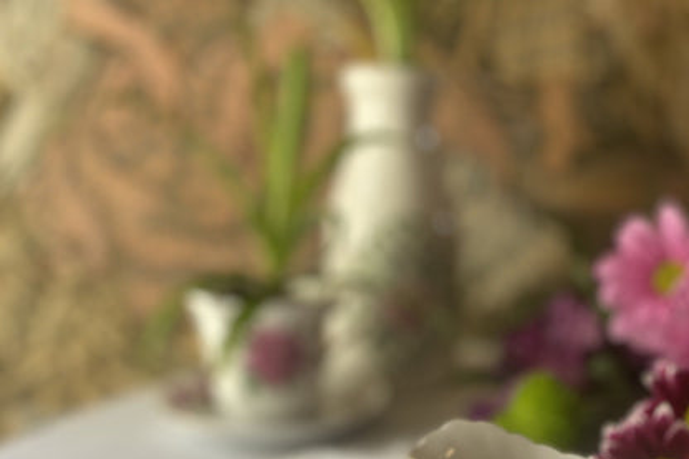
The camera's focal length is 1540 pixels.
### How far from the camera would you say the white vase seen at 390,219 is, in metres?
0.775

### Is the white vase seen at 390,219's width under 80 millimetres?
Yes.

